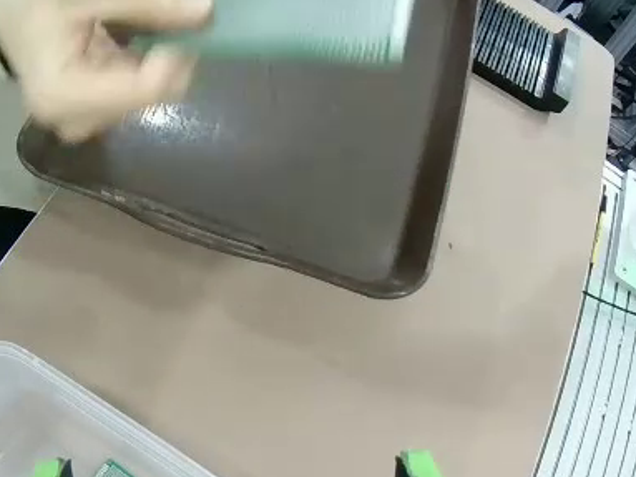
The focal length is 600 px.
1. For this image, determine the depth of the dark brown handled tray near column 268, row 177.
45.1cm
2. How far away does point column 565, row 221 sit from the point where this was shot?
75.2cm
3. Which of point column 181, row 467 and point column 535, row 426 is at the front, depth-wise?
Point column 181, row 467
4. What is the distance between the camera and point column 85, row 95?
26.8cm
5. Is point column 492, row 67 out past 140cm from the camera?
No
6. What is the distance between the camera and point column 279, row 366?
56.9cm
